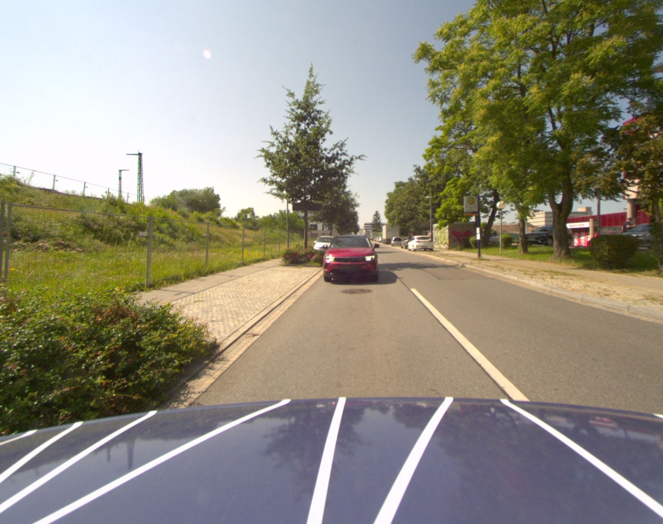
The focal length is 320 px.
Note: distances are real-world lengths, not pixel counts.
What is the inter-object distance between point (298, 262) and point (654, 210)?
45.3 feet

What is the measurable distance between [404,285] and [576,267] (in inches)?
325

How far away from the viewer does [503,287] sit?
929cm

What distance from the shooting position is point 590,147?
1069 cm

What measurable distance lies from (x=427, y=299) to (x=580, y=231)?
6638cm

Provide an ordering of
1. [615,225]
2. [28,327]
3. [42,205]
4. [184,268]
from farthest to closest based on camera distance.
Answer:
[615,225], [42,205], [184,268], [28,327]

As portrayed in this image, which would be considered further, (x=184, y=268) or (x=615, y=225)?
(x=615, y=225)

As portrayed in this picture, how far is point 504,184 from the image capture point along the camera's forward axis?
16020 millimetres

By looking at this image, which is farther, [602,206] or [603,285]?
[602,206]

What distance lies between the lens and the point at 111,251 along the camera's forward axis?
1857 centimetres

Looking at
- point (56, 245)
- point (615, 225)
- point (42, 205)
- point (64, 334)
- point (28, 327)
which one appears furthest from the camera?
point (615, 225)

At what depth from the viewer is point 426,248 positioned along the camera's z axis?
92.6 feet

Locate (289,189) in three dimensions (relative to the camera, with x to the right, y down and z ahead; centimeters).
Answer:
(-200, -360, 1541)

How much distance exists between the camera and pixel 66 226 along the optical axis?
1896 centimetres

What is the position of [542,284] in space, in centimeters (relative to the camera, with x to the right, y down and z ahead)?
(599, 63, 875)

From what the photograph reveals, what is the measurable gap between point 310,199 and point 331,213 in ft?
48.5

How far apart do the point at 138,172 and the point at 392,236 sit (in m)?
48.8

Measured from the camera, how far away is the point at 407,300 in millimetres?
7993

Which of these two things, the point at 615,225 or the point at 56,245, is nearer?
the point at 56,245

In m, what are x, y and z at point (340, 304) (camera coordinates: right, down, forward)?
(0.23, 1.02, 7.86)

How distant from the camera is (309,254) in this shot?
1672 centimetres

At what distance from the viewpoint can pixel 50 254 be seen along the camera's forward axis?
1376 centimetres

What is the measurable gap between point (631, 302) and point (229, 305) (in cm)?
896
